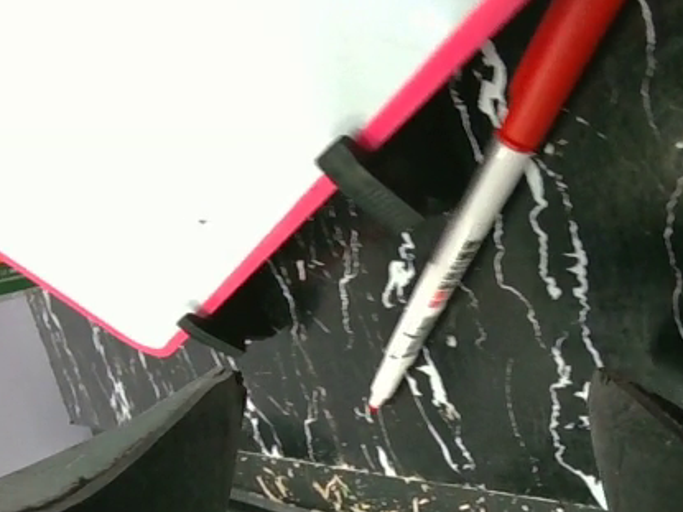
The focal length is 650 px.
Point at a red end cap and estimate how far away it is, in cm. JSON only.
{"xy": [588, 2], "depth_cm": 13.5}
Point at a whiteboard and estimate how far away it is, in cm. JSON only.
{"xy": [127, 78], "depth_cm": 18.5}
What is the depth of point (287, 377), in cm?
30.3
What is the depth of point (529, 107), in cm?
15.3
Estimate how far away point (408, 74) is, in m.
0.147
